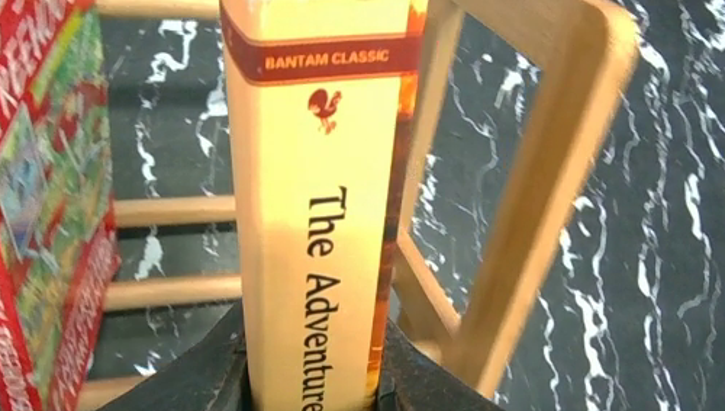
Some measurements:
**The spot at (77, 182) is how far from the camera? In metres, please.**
Roughly 0.262 m from the viewpoint.

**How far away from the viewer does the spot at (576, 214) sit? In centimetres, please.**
Somewhere near 48.9 cm.

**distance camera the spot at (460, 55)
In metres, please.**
About 0.482 m from the camera.

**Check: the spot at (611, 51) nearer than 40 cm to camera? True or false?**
True

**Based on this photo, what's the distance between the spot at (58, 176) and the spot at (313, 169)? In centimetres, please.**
Roughly 20.1 cm in a straight line.

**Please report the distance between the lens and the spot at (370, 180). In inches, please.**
About 2.8 in from the camera.

